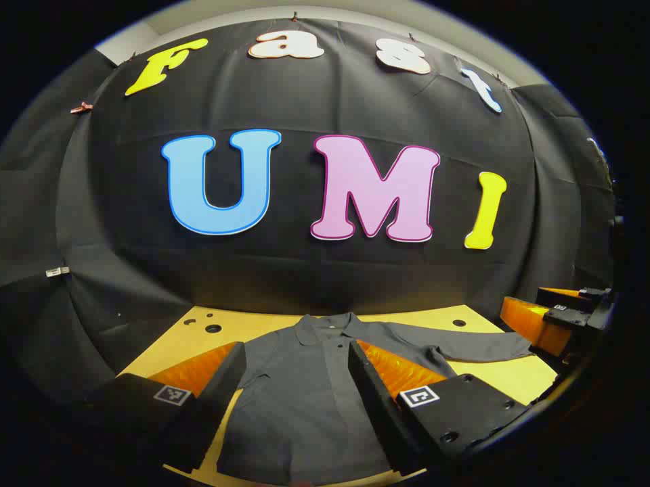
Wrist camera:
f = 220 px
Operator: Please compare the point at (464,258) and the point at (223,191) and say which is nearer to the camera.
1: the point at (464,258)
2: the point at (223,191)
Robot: 2
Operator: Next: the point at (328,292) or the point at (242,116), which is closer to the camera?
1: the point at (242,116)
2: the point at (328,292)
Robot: 1
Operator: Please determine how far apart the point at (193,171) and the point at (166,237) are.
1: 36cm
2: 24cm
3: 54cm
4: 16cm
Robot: 2
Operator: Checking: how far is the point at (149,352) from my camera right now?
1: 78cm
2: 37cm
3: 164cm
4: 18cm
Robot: 2
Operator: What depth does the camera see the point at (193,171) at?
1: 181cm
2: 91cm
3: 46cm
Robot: 3
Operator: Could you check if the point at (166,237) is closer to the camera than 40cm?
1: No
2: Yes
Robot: 1
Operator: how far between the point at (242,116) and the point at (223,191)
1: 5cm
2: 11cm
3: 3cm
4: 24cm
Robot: 4
